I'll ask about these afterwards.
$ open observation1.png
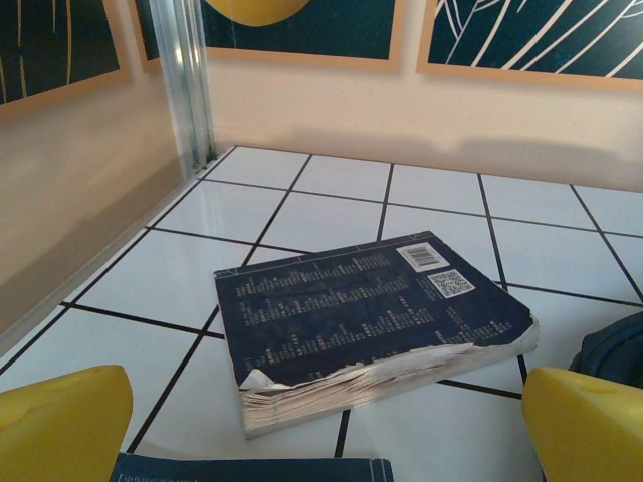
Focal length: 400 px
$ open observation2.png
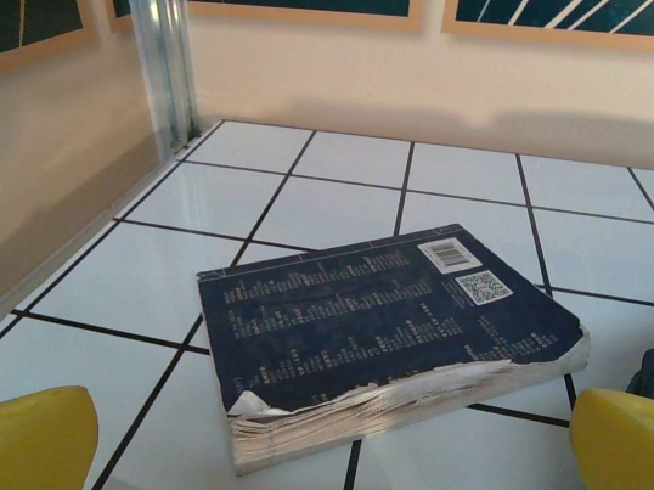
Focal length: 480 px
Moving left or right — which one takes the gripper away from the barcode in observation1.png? Left.
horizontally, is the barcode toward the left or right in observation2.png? Right.
